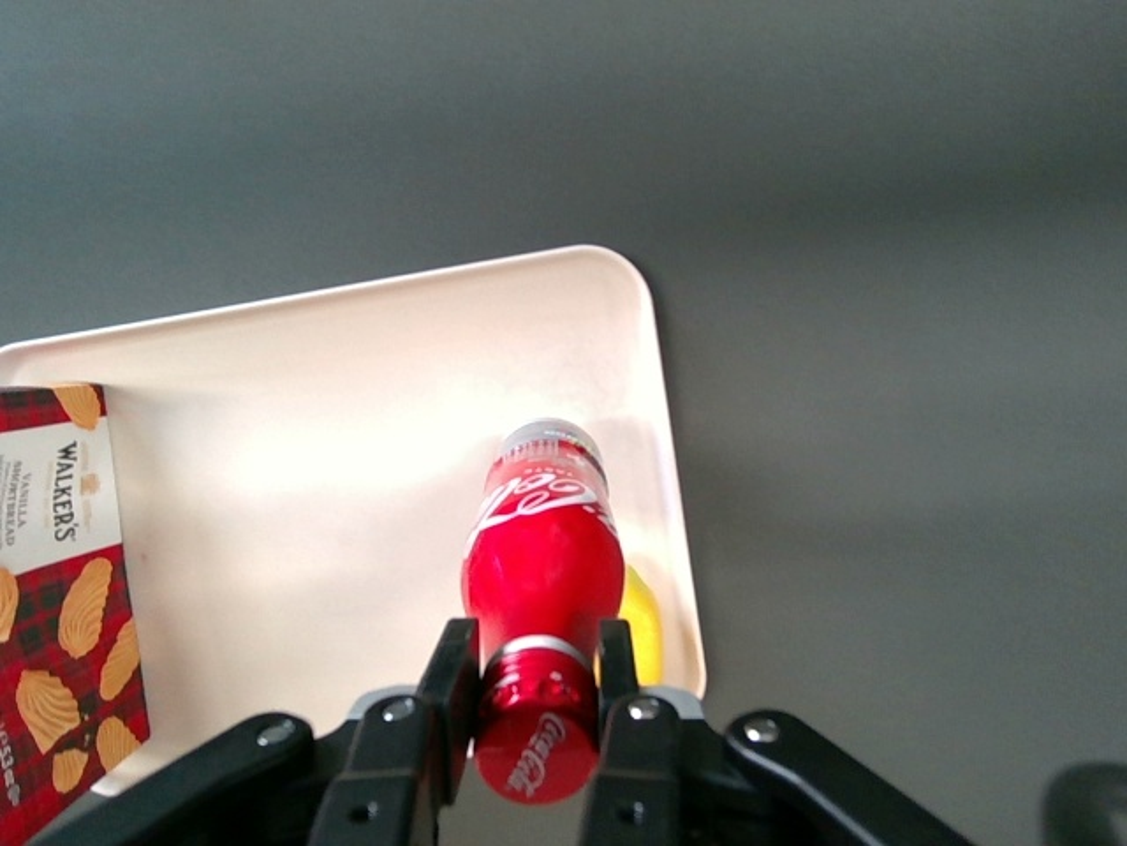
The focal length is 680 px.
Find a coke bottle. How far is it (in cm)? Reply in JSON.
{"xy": [543, 564], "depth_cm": 16.3}
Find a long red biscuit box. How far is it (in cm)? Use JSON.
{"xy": [64, 598], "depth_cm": 33.5}
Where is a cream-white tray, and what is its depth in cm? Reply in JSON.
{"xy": [316, 439], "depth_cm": 36.8}
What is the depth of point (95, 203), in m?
0.360
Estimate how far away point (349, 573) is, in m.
0.376
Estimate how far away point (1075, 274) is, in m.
0.343
